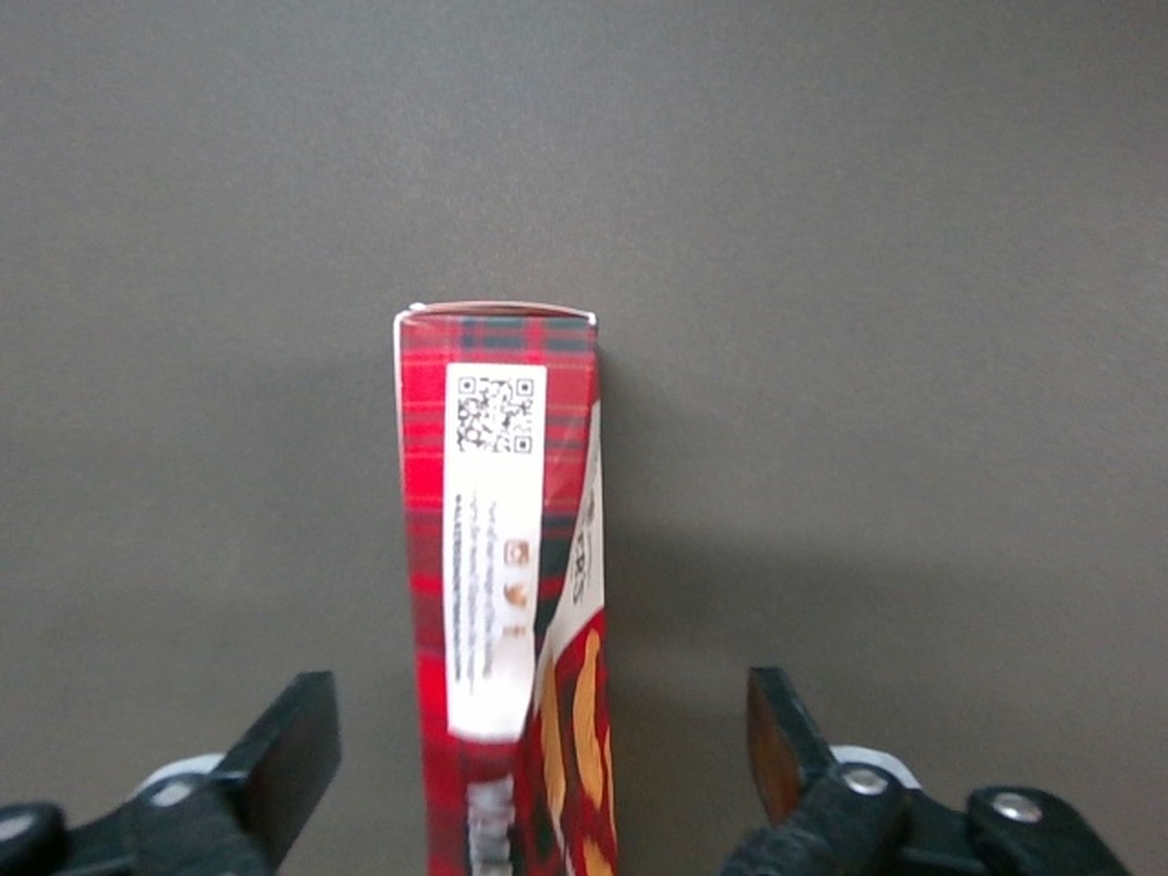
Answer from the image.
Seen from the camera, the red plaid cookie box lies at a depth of 13.5 cm.
